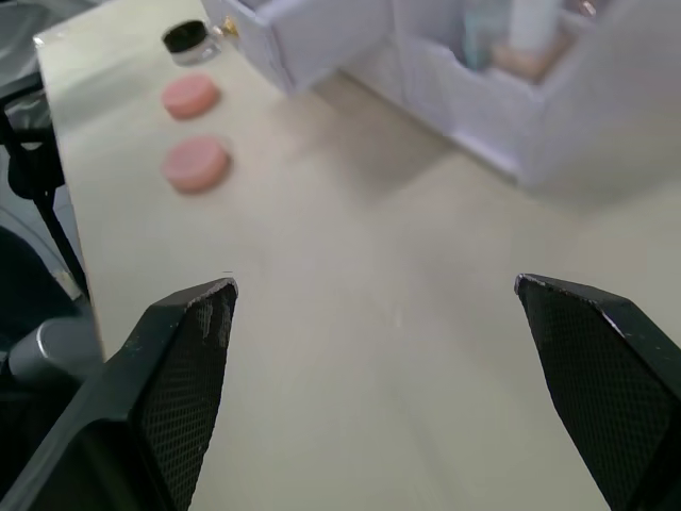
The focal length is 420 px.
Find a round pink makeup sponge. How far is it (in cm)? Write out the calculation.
Position in the image: (195, 165)
Edges: (171, 182), (221, 146)
Size in the image = √((221 − 171)² + (182 − 146)²) = 62 px
Actual size ≈ 4.9 cm
Depth = focal length × actual size ÷ size in the image = 420 × 4.9 ÷ 62 = 33.2 cm
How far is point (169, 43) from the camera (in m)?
0.46
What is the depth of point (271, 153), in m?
0.34
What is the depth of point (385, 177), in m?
0.29
